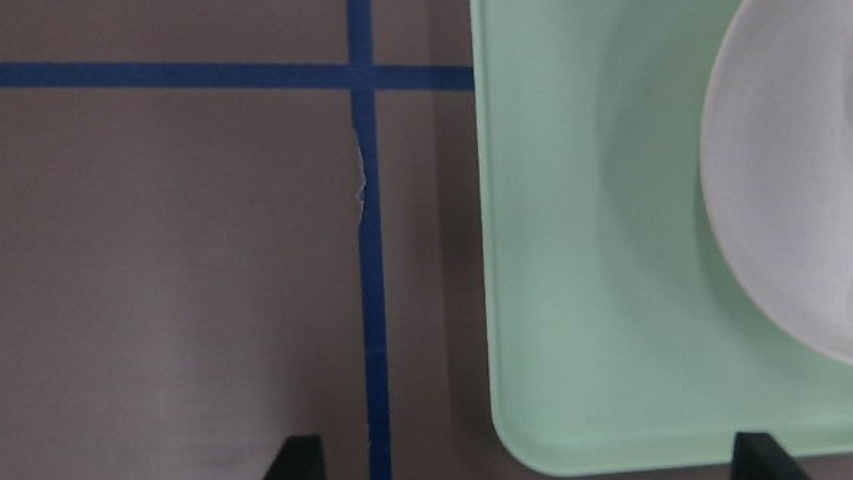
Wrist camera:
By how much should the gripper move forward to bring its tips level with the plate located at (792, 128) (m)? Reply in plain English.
Roughly 0.155 m.
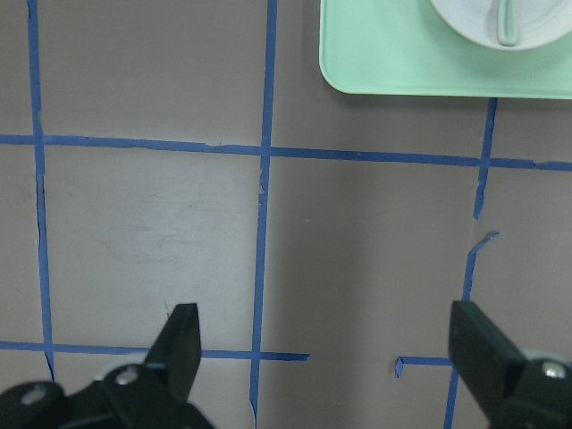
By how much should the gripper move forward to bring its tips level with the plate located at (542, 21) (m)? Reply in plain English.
Roughly 0.308 m.
